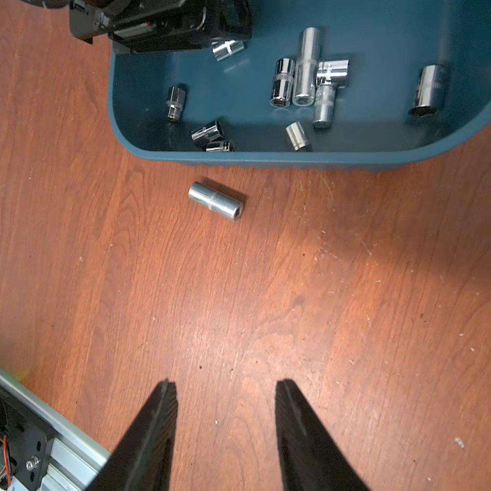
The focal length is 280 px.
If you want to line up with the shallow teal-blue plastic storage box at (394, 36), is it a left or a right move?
right
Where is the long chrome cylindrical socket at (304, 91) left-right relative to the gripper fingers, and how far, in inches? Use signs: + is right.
2.1
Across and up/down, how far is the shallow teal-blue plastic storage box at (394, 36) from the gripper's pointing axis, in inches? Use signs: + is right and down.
4.5, -4.8
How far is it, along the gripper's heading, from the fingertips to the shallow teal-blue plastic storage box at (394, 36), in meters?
0.172
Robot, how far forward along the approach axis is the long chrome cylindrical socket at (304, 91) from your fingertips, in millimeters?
166
